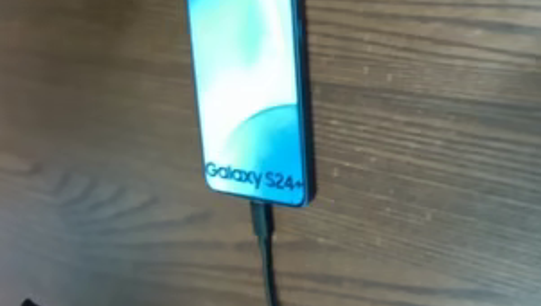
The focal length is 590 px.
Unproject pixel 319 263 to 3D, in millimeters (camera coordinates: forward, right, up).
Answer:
(327, 28, -61)

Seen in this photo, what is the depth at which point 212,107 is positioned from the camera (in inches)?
13.27

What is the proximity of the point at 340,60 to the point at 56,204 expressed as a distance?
290 mm

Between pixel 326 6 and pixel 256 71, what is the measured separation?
53 mm

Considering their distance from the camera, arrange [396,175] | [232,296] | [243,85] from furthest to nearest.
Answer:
[232,296], [243,85], [396,175]

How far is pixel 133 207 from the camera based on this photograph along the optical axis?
0.42m

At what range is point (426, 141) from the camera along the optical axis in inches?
10.49

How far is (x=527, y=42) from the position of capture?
226mm

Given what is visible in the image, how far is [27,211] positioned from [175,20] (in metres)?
0.25

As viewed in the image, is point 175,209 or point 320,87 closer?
point 320,87

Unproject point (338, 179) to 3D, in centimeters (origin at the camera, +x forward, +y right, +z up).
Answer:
(30.4, 3.7, -1.3)

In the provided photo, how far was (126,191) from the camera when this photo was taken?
0.42m

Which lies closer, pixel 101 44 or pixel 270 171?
pixel 270 171

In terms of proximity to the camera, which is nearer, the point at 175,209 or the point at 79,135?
the point at 175,209

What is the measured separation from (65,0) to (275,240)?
21.6cm

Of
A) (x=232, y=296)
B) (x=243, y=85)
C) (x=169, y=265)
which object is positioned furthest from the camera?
(x=169, y=265)

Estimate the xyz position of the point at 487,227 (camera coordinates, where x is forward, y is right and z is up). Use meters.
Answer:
(0.258, 0.100, -0.034)

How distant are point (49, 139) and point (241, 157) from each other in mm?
198

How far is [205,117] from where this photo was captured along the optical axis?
1.123 ft

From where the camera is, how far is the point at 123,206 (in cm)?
42.6

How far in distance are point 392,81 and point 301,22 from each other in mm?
56

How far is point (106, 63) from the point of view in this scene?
1.307 feet

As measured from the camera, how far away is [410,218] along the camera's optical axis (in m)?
0.28
